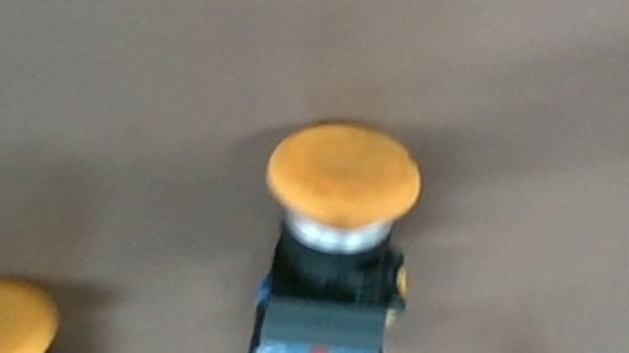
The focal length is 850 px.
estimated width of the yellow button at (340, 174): 4 cm
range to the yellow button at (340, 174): 21 cm
